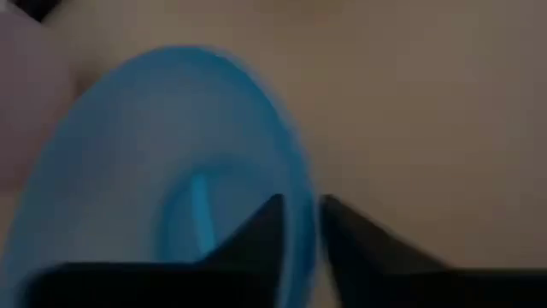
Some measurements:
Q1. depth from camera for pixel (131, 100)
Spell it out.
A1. sixteen centimetres

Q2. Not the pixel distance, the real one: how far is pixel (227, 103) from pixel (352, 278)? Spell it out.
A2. eleven centimetres

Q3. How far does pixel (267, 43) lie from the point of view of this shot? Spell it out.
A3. twenty-one centimetres

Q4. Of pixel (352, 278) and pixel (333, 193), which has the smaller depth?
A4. pixel (352, 278)

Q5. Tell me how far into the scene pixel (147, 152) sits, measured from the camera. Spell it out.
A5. seventeen centimetres

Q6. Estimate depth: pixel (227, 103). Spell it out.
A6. fifteen centimetres

